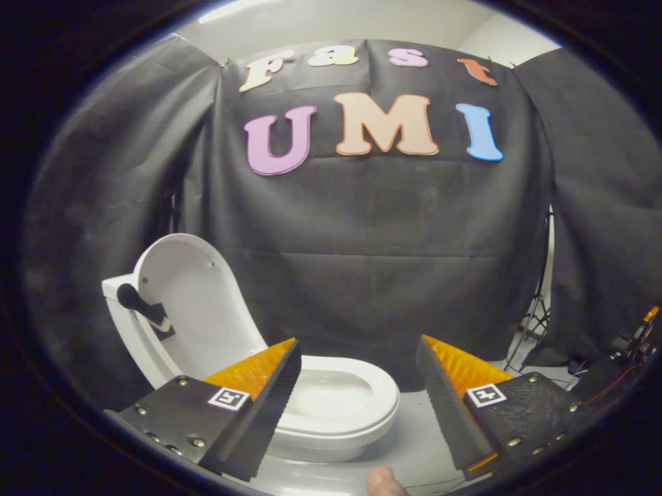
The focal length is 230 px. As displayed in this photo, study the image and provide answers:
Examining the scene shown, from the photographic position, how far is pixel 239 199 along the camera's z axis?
0.803 metres

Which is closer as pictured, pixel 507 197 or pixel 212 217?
pixel 507 197

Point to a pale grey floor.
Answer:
(415,441)

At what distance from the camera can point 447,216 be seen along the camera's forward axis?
0.667 m

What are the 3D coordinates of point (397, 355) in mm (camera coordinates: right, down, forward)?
(238, 462, 733)

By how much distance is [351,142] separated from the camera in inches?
27.85

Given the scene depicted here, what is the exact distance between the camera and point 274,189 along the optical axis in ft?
2.547

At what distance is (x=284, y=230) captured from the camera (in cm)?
77.5

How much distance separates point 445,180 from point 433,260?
31.6cm

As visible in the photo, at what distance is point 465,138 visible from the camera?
2.031 feet

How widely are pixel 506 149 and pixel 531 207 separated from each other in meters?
0.273

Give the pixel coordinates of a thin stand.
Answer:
(538, 310)

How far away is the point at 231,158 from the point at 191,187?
0.213 metres

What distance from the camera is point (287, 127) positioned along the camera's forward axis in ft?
2.474

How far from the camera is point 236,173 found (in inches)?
31.54

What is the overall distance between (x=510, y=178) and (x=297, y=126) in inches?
32.50

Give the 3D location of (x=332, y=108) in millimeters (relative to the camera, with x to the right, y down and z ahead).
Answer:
(-17, -614, 713)
